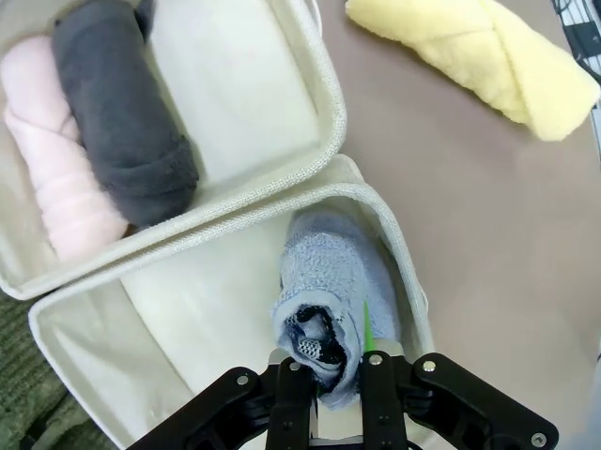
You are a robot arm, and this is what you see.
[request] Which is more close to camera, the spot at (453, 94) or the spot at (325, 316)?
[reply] The spot at (325, 316)
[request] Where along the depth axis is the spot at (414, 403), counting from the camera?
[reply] Around 97 mm
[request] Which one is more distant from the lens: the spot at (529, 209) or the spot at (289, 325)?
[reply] The spot at (529, 209)
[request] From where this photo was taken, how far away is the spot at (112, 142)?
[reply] Around 219 mm
